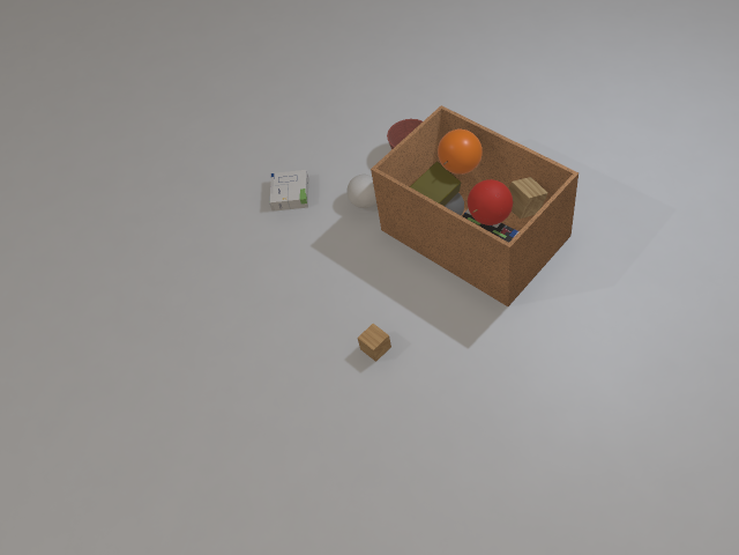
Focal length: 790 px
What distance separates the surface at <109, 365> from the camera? About 4.7 feet
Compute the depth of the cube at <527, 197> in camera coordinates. About 4.5 feet
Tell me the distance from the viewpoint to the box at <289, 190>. About 5.2 feet
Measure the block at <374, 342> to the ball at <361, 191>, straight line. About 1.1 feet
